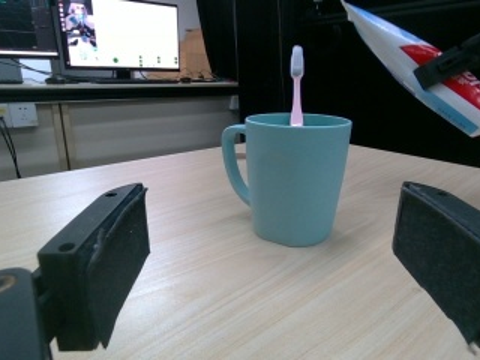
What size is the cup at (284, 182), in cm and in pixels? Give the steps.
Physical size ≈ 12.4 cm
Opposite edges: (281, 243), (288, 112)
Size in pixels = √((288 - 281)² + (243 - 112)²) = 131 px
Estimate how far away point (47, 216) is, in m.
0.322
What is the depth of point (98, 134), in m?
1.405
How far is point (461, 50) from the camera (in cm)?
29.5
